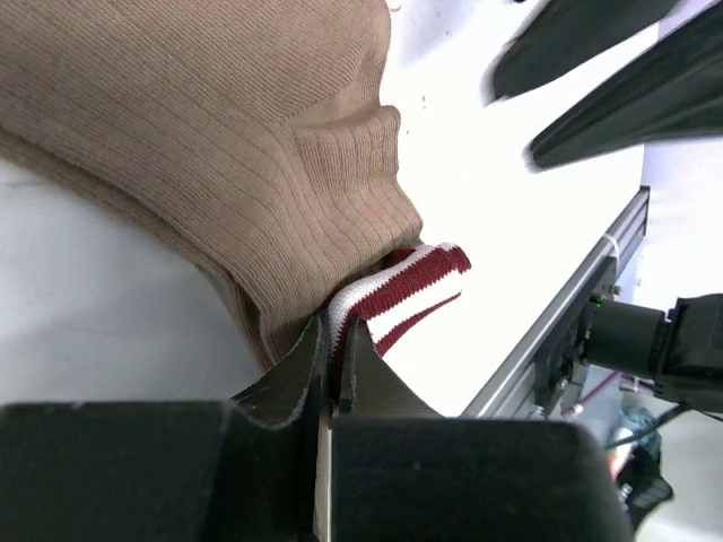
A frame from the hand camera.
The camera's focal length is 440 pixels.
range to pixel column 681, row 471 (centimetres) = 74
pixel column 255, row 364 z distance from camera (centimetres) = 14
direct distance pixel column 149, row 361–pixel column 681, row 471 (centimetres) = 93
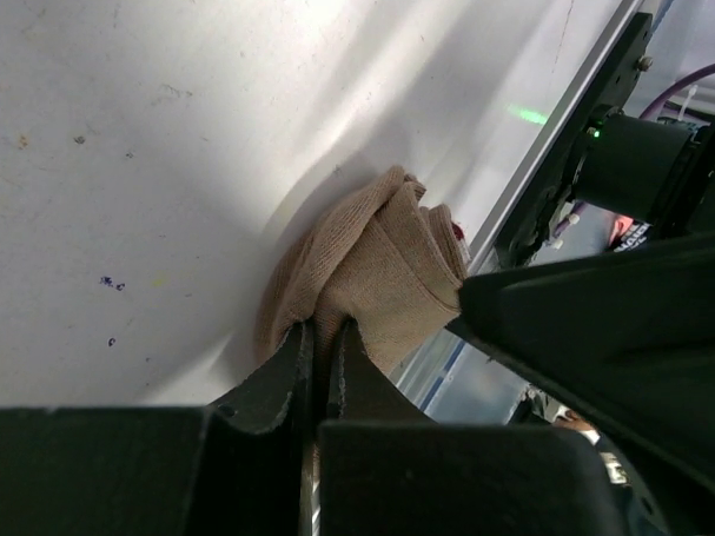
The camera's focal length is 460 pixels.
range to pixel column 101, row 310 (centimetres) = 10
pixel column 484, row 111 z distance from camera (centimetres) = 21
direct distance pixel column 101, row 310–pixel column 371, row 272 (centimetres) = 7
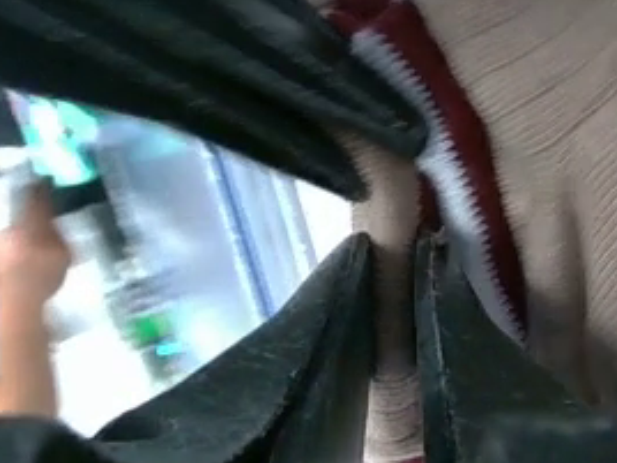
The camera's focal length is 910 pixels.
range to pixel column 235, row 49 (centimetres) = 12
pixel column 597, row 277 z distance from camera (centimetres) = 12
direct distance pixel column 256, row 302–pixel column 597, row 277 (centimetres) = 26
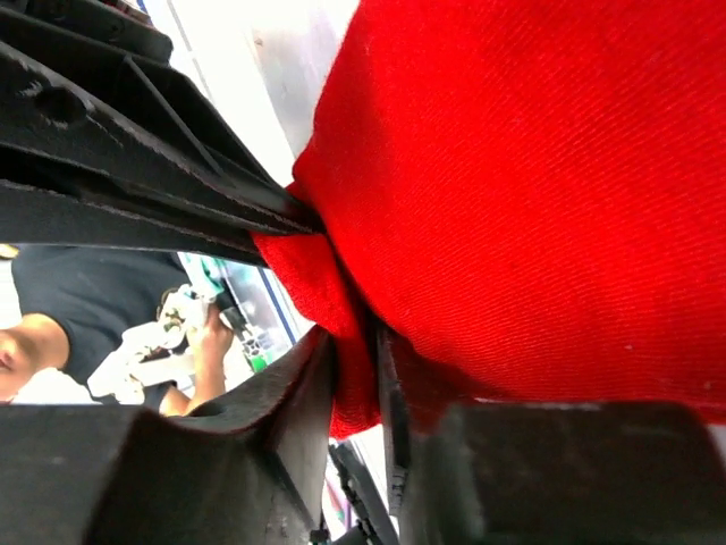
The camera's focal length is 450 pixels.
range to pixel column 420, row 31 (centimetres) = 8
pixel column 604, row 223 z distance from camera (centimetres) = 6
direct distance pixel column 676, row 284–pixel column 517, row 198 (centimetres) = 3
